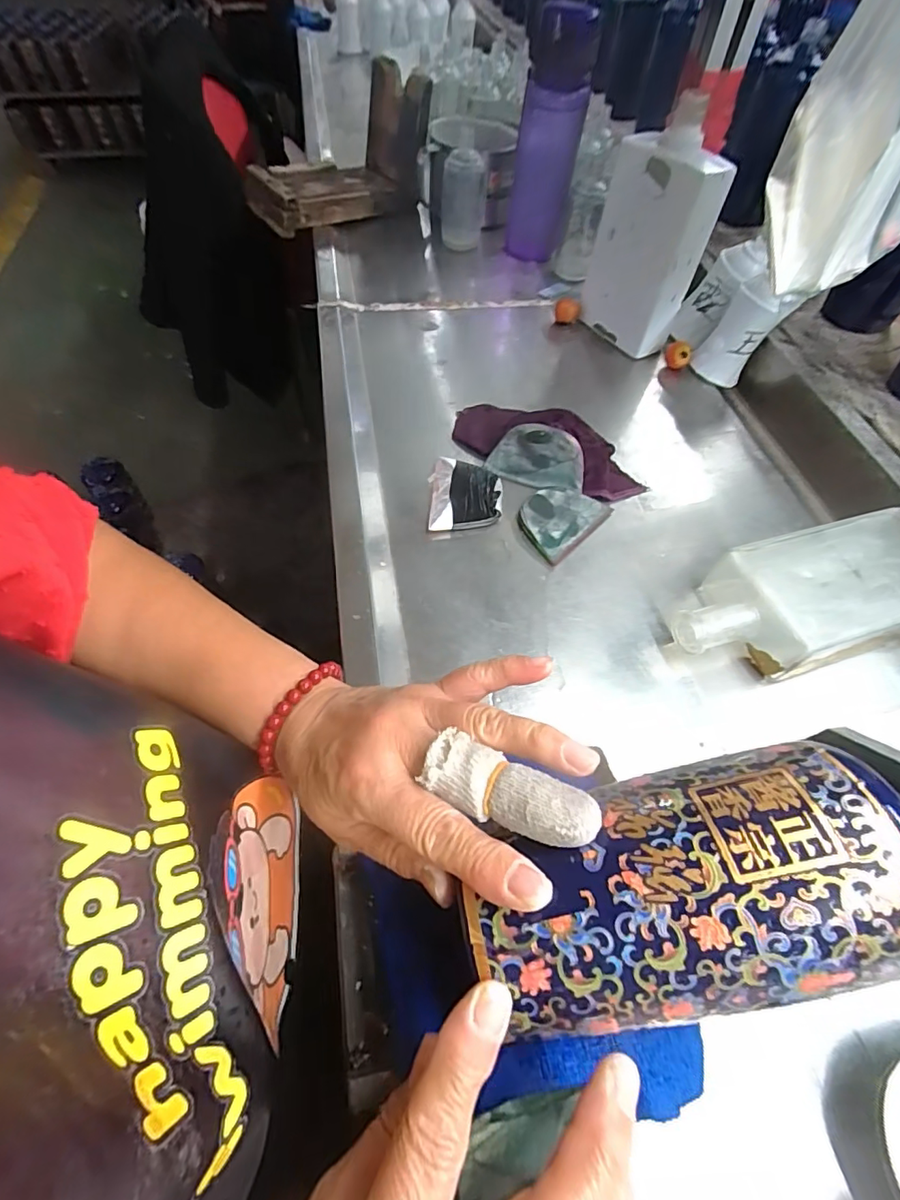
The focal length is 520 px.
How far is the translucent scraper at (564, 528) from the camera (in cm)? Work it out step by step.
Opposite edges: (546, 563), (610, 506)
Actual size ≈ 7.2 cm
Size in pixels = √((610 - 546)² + (563 - 506)²) = 86 px
Depth = focal length × actual size / size in pixels = 520 × 7.2 / 86 = 43.5 cm
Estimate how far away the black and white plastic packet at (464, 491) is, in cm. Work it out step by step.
Opposite edges: (449, 458), (449, 532)
Actual size ≈ 6.5 cm
Size in pixels = 532 - 458 = 74 px
Depth = focal length × actual size / size in pixels = 520 × 6.5 / 74 = 45.7 cm
